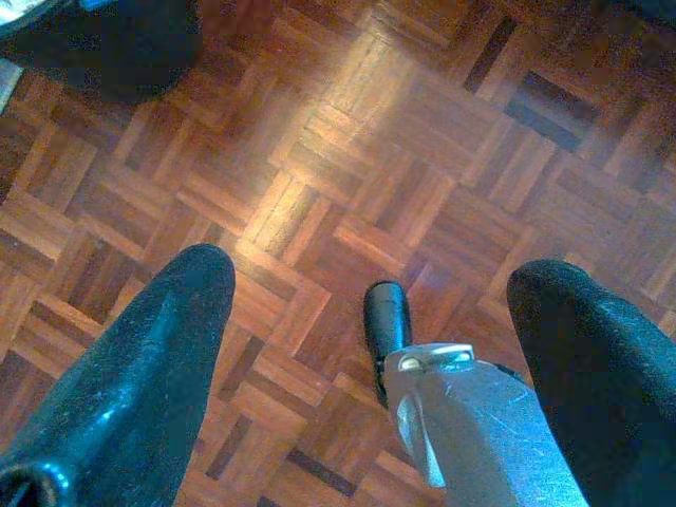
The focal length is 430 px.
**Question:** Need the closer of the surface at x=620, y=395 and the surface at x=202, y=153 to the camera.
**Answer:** The surface at x=620, y=395

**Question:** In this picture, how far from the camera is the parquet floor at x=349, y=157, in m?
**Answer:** 0.668 metres

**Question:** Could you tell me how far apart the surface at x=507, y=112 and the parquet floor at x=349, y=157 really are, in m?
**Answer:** 0.254 metres

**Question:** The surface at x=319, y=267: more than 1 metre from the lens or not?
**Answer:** No

